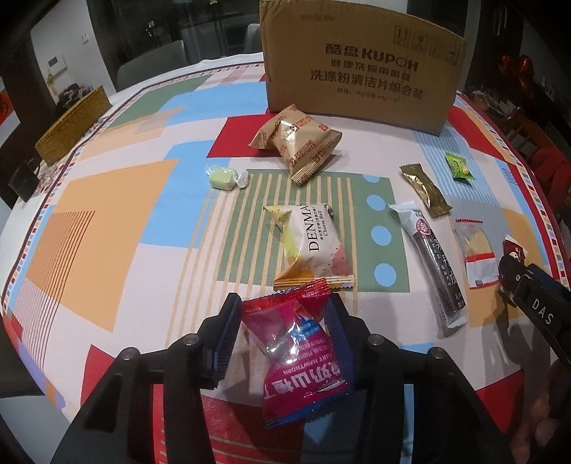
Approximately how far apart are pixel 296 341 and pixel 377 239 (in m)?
0.097

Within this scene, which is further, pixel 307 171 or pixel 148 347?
pixel 307 171

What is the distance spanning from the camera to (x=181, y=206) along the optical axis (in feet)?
0.583

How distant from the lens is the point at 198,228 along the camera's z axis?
16.5 centimetres

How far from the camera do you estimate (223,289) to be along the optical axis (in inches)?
5.51

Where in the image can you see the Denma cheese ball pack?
(314, 246)

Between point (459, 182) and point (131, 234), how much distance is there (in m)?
0.339

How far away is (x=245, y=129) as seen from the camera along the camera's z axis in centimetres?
23.1

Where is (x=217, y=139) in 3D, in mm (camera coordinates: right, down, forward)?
(-75, -118, 225)

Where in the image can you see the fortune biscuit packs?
(298, 141)

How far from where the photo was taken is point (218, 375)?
0.225 feet

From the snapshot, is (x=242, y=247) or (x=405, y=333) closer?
(x=405, y=333)

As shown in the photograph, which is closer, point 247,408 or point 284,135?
point 247,408

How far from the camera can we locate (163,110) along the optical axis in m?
0.305

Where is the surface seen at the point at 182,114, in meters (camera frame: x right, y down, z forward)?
(-0.158, -0.203, 0.278)

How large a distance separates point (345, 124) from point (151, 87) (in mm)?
602

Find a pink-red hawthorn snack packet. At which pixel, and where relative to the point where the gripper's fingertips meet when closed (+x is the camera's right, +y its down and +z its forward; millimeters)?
(298, 352), offset (7, 15, -39)

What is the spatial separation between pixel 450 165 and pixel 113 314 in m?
0.366

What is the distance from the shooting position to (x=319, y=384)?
3.15 inches

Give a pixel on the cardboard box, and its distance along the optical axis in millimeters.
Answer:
(360, 64), 165 millimeters

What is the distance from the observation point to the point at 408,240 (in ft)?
0.488
